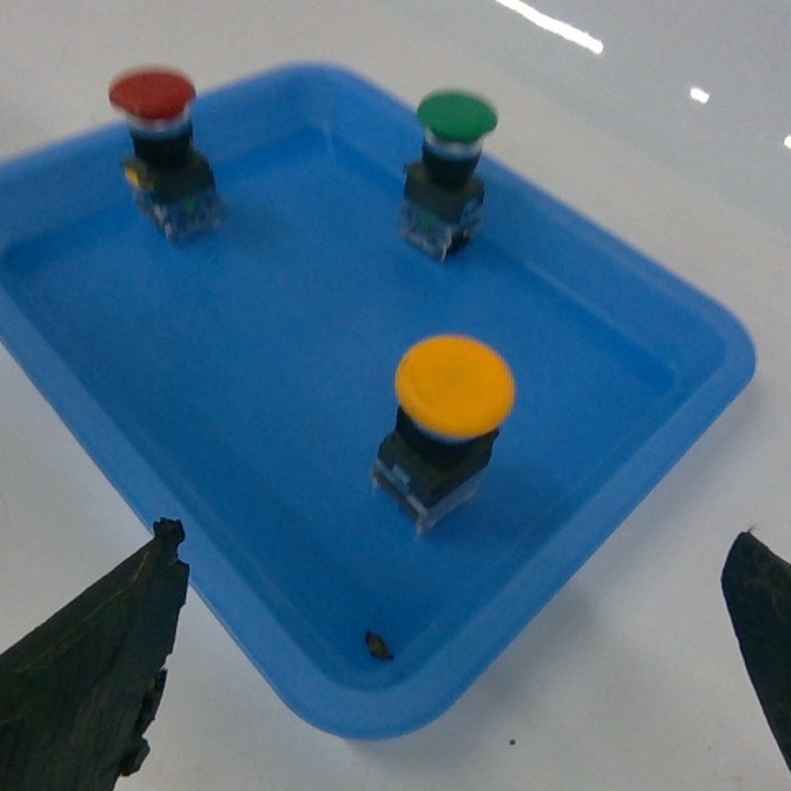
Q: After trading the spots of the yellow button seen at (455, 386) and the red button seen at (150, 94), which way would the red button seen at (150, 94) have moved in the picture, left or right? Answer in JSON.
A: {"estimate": "right"}
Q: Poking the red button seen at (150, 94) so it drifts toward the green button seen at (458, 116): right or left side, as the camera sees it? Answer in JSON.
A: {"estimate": "left"}
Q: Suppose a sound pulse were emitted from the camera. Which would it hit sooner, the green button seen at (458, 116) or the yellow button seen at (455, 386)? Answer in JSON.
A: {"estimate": "the yellow button"}
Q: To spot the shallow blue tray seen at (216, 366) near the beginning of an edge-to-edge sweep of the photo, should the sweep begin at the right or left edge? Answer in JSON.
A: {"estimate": "left"}
